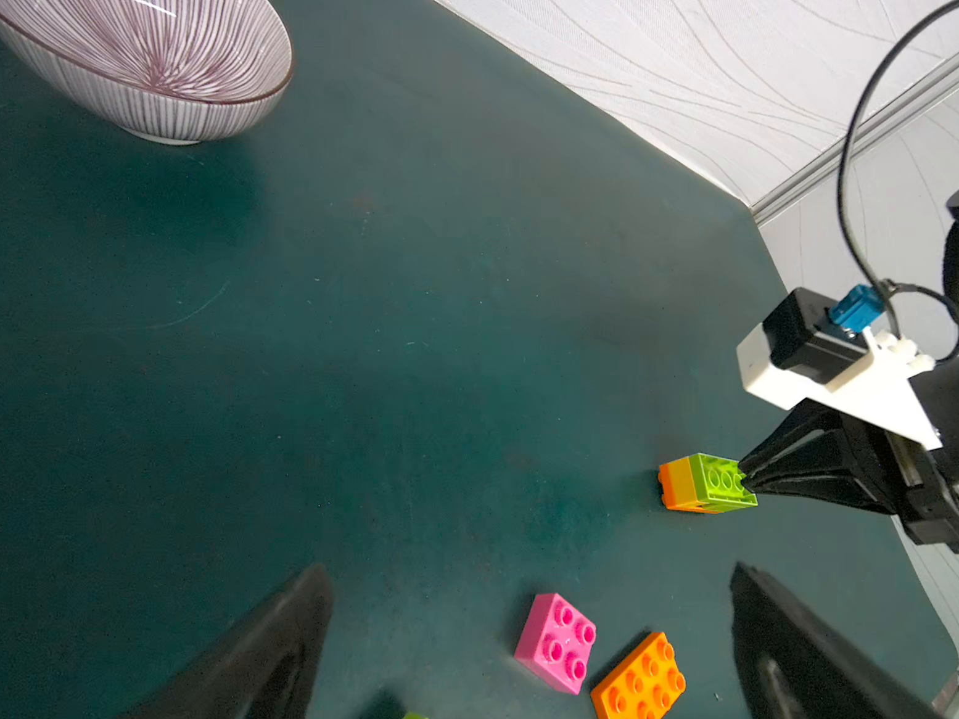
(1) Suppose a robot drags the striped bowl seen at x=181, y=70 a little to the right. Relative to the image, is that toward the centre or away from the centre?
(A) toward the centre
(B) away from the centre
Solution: (A)
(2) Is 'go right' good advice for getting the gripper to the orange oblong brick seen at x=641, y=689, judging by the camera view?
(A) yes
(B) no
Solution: (A)
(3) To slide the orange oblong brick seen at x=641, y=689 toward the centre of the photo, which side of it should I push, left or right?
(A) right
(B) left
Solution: (A)
